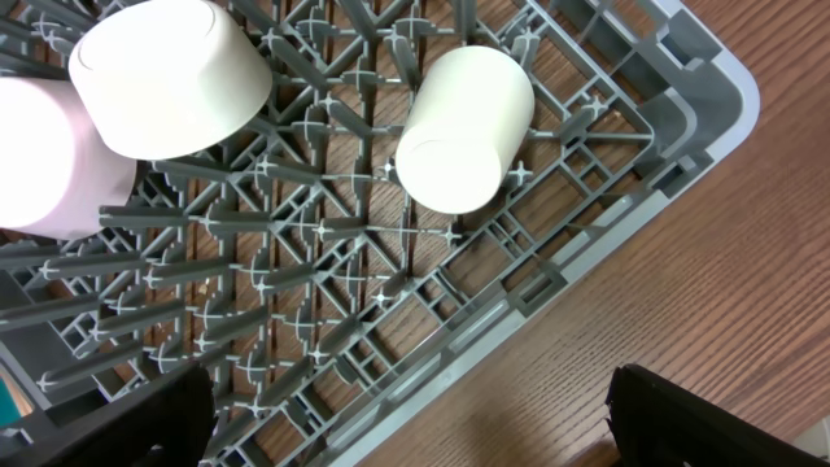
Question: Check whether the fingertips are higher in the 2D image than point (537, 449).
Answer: yes

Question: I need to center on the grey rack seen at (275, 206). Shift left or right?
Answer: left

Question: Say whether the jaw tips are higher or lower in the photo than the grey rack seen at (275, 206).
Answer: lower

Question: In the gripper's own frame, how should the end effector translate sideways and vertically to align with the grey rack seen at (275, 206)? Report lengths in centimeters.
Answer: left 11.2 centimeters; down 5.2 centimeters

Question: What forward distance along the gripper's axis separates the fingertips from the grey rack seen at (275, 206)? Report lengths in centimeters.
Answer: ~24.6 centimeters

